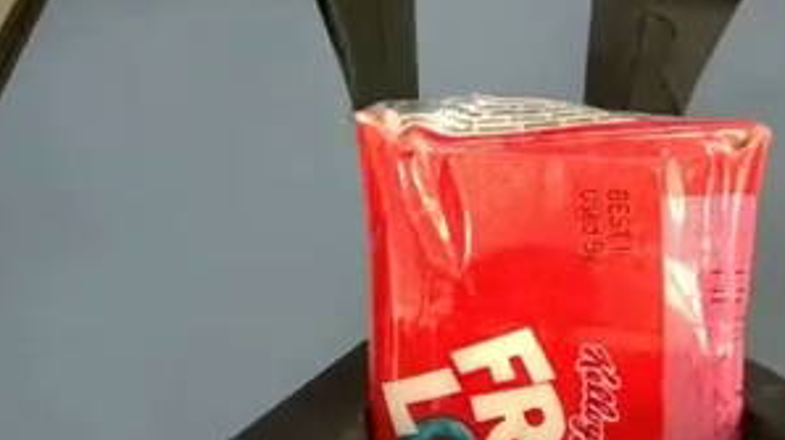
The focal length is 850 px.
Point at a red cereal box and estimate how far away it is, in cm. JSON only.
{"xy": [562, 214], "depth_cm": 8.5}
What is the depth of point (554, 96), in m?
0.415
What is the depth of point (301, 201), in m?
0.390
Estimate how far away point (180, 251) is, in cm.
37.9
